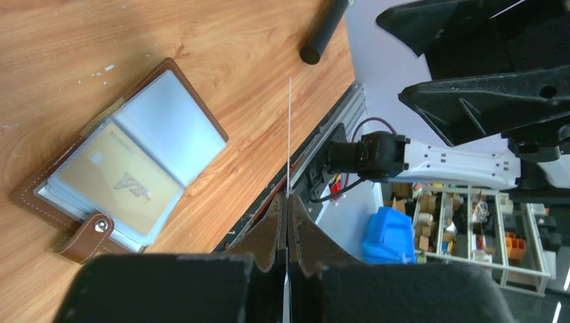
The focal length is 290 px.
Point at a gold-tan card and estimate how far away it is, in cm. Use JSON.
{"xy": [111, 173], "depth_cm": 22.3}
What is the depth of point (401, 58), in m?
0.72
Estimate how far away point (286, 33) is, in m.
0.46
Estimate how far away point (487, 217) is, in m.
4.69
